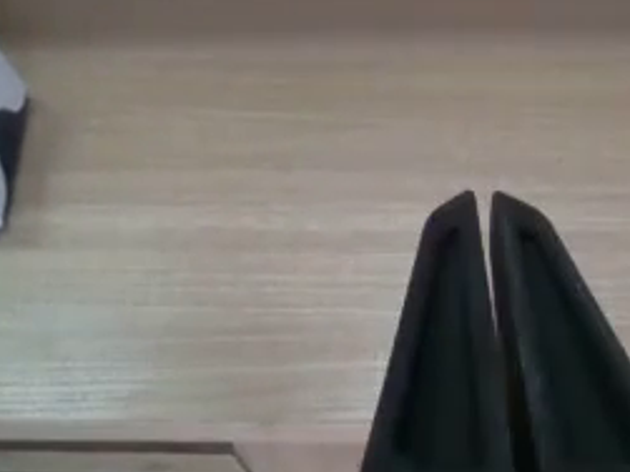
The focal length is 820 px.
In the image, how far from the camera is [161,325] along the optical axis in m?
0.47

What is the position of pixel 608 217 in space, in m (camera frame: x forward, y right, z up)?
(0.472, 0.175, 0.011)

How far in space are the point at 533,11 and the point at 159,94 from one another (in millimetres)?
259

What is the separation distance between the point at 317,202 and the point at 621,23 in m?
0.25

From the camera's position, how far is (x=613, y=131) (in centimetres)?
50.2

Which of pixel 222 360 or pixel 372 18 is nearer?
pixel 222 360

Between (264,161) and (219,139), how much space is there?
35mm

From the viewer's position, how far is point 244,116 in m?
0.54

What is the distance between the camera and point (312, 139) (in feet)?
1.71

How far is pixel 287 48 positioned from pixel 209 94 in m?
0.06

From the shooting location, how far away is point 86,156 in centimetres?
53.1

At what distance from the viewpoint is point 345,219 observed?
0.49m

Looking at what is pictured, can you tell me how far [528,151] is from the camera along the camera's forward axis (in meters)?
0.50

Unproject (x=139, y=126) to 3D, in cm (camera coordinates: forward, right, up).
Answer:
(54.0, -10.9, 6.9)

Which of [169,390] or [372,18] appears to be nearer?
[169,390]

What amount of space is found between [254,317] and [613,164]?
23.6 cm

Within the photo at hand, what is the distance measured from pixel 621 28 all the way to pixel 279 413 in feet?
1.13

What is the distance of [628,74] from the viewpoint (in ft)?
1.72

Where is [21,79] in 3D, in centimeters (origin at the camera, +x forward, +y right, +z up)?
(55.5, -18.6, 10.0)

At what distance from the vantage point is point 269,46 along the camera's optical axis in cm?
56.3
